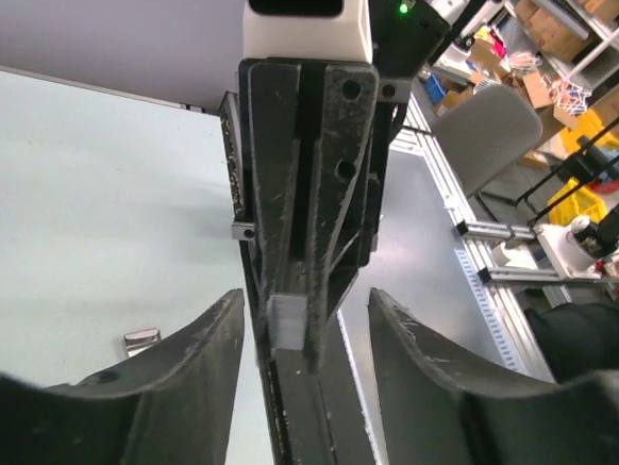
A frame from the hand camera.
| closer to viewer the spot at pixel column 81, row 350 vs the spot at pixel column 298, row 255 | the spot at pixel column 298, row 255 |
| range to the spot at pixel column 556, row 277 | 40 in |
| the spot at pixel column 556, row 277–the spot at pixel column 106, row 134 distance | 40 in |
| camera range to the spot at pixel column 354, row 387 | 24 in |
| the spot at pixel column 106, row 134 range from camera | 26 in |
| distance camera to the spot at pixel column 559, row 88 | 158 in |
